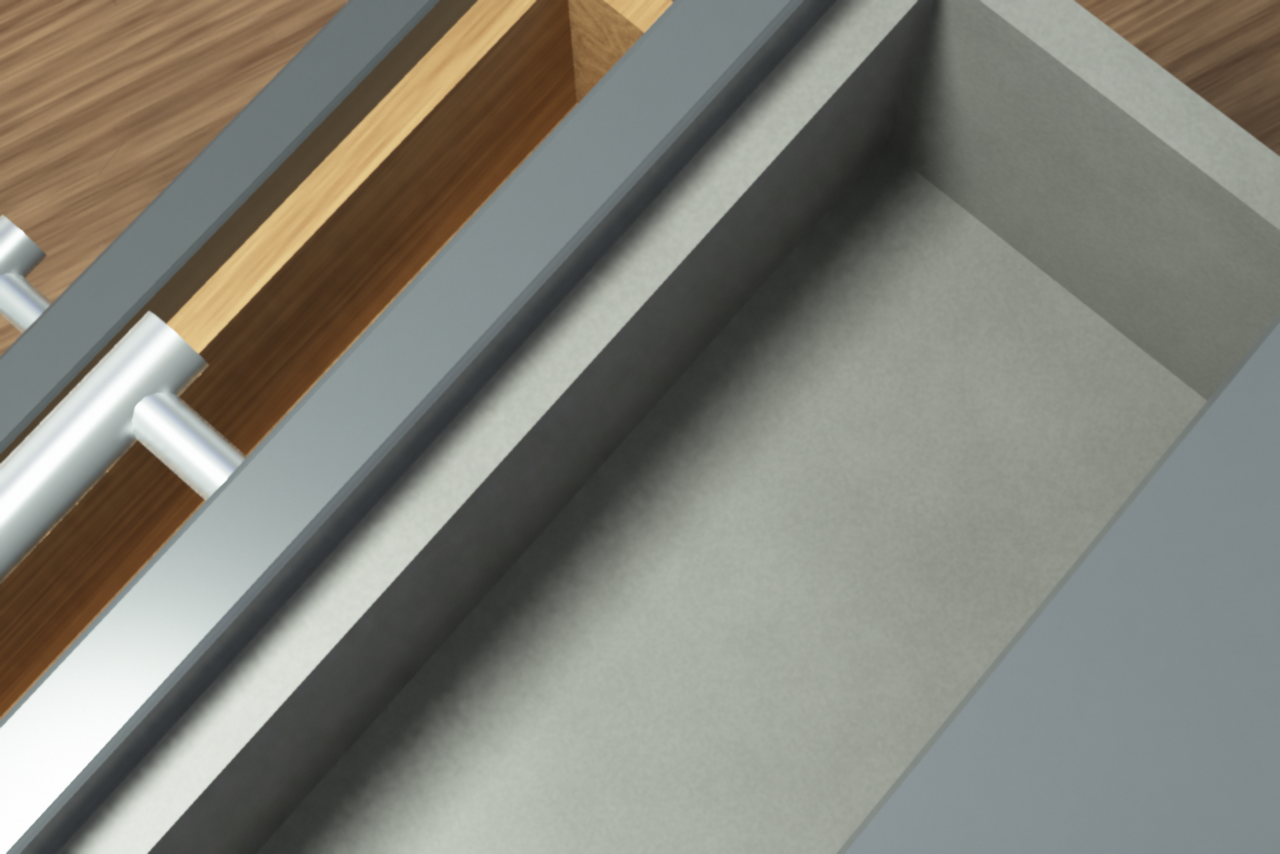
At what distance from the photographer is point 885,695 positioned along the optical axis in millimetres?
281

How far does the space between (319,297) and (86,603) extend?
77 mm

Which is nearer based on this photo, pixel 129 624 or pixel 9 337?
pixel 129 624

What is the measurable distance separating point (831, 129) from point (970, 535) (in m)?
0.070

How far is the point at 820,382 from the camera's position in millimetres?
293

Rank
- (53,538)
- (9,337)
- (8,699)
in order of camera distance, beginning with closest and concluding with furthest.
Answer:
(53,538) < (8,699) < (9,337)

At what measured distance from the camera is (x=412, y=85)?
1.101ft

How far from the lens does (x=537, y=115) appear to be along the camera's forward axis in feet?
1.260

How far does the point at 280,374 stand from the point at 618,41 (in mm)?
92

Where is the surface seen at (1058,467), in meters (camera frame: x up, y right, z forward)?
(-0.006, 0.065, 0.290)

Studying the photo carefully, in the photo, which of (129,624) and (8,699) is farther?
(8,699)

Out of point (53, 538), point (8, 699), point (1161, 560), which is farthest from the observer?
point (8, 699)

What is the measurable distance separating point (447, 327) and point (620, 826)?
94 mm

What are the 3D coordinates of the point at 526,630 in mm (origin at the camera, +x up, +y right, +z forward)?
(-31, -17, 284)

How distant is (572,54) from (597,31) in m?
0.022

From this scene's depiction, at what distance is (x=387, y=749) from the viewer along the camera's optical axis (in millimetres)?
280

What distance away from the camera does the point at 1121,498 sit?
28.8cm

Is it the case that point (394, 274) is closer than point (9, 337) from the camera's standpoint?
Yes

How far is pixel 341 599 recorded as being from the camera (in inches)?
8.84

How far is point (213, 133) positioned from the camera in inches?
19.93

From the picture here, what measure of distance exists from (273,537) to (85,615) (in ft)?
0.564

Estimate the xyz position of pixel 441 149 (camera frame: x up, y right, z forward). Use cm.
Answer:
(5.2, -3.8, 35.2)

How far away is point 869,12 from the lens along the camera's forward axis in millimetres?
242
